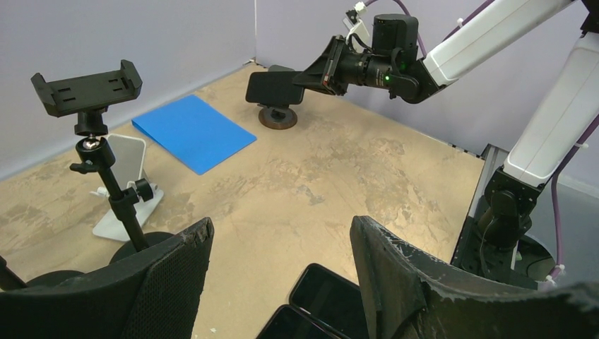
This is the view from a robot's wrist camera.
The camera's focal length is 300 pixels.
A grasp on the thin dark phone seen at (273,91) requires a jaw opening of about 7 cm.
Between the phone stand seen at (128,146) and the thin dark phone seen at (273,91), the lens is nearest to the phone stand.
